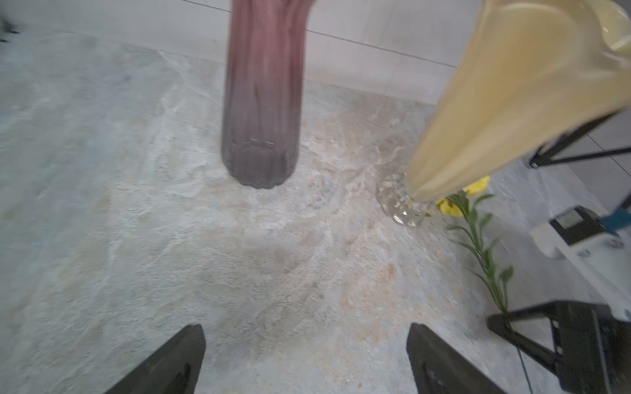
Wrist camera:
[request] To line the hand up with the pale yellow vase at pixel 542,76, how far left or right, and how far up or down (cm)? Answer in JSON. Use signs: + is left and down.
[reply] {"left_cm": -15.4, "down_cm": -9.3}
[request] Which way is the yellow flower at pixel 445,206, left or right of the gripper jaws? Answer in JSON.
[reply] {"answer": "right"}
[request] Compute the distance along the gripper's forward axis from the finger tips to the yellow flower at pixel 445,206. I need it in cm. Answer in JSON.
[reply] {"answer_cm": 24.3}
[request] The pale yellow vase — how far ahead of the fingertips along the approach axis (cm)? Answer in JSON.
[reply] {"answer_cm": 10.2}
